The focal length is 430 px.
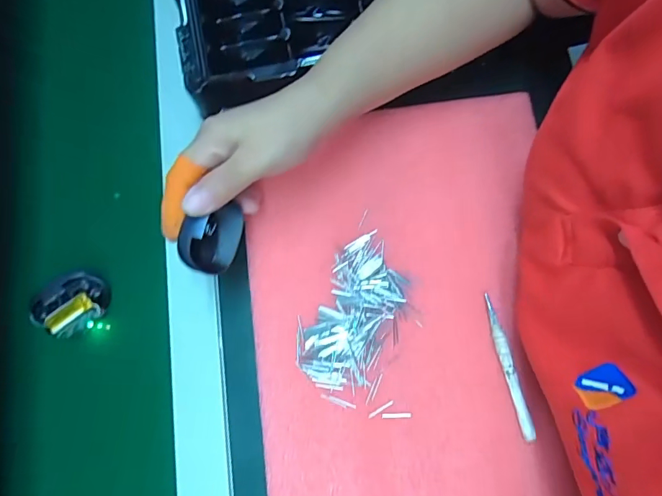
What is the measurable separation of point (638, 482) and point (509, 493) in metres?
0.159

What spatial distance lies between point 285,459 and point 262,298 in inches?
4.87

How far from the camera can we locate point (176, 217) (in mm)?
314

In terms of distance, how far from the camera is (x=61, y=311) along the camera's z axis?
1.195ft

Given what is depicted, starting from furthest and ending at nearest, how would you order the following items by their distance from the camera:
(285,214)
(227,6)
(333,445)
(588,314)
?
(227,6)
(285,214)
(333,445)
(588,314)

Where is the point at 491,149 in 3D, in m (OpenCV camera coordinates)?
(0.140, -0.086, 0.365)

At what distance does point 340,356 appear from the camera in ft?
1.123

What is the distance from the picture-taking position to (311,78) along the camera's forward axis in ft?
1.037

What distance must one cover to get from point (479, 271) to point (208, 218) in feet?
0.704

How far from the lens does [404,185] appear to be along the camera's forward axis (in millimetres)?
366

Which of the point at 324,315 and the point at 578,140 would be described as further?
the point at 324,315

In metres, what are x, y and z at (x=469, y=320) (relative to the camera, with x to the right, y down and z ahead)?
(0.112, 0.058, 0.338)

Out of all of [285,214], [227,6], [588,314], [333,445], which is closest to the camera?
[588,314]

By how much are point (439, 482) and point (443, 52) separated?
0.331m

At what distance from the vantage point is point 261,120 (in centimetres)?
30.0

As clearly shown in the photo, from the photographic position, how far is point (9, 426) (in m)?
0.571

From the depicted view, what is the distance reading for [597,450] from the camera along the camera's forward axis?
0.647ft

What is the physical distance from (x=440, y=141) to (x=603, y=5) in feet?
0.483

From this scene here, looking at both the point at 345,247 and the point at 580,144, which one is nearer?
the point at 580,144

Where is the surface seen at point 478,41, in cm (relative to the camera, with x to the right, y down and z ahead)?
(11.9, -16.6, 33.7)

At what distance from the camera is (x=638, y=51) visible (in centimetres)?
20.9

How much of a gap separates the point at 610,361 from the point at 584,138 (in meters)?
0.128
